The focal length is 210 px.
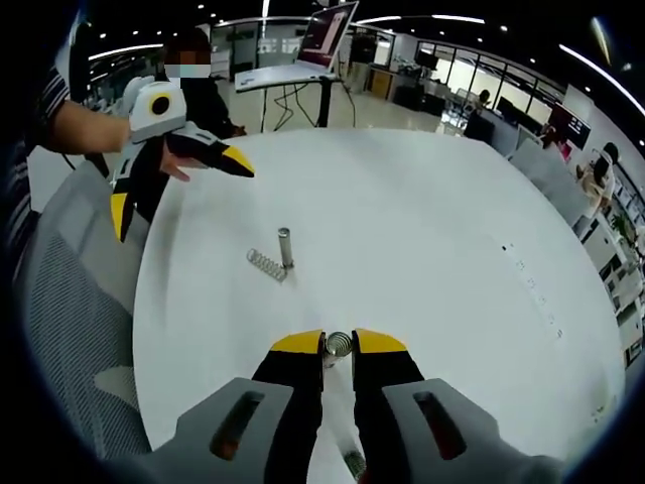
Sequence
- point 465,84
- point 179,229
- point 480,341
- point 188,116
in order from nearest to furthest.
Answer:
point 480,341
point 179,229
point 188,116
point 465,84

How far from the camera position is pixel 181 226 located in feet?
0.88

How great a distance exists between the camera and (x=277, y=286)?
8.90 inches

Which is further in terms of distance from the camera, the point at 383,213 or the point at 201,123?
the point at 201,123

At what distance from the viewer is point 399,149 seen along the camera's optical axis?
1.628ft

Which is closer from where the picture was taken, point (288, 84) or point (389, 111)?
point (288, 84)

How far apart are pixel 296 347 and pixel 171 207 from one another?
0.35m

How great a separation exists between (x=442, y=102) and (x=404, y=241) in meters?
5.38

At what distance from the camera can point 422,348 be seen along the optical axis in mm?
190

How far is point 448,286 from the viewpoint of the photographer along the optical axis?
24.3 centimetres

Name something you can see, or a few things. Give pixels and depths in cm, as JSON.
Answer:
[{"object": "spring", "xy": [339, 343], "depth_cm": 11.3}]

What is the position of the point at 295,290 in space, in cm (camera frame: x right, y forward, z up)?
(-3.8, 22.5, -5.6)

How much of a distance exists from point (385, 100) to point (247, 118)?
141.49 inches

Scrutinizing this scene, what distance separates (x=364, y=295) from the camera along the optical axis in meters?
0.23

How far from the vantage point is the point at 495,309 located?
8.72 inches

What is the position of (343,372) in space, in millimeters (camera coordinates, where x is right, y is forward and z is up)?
(11, 171, -124)

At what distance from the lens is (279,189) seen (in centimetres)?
34.0

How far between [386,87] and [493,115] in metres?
2.56
